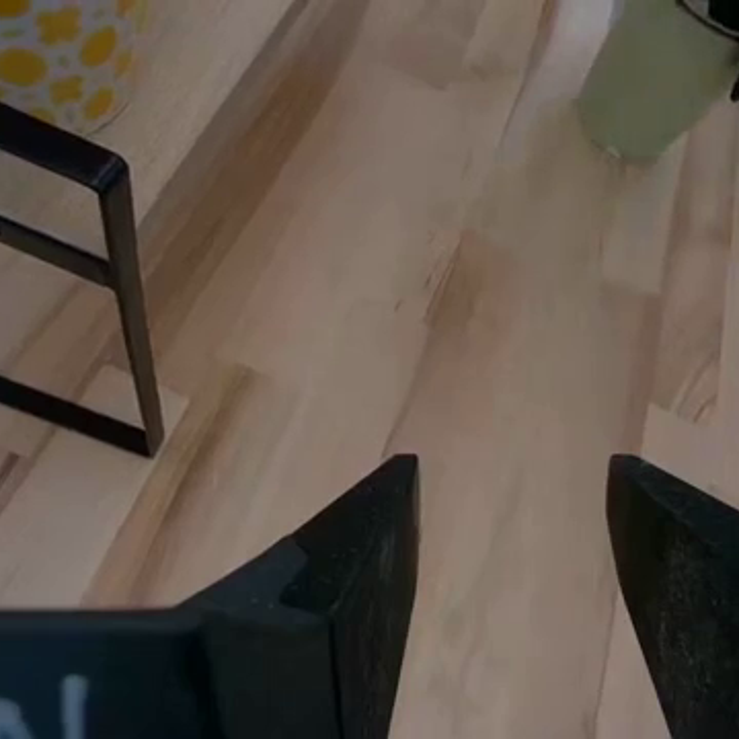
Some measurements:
How far is the yellow-dotted mug at (x=42, y=52) laterally from where the fingertips are?
11.2 centimetres left
Would moving the gripper 4 centimetres in its pointing direction leave it still before the yellow-dotted mug at (x=42, y=52)? Yes or no?
yes
What vertical correction in the tool frame aligns the tool tip with the yellow-dotted mug at (x=42, y=52)?
7.5 centimetres up
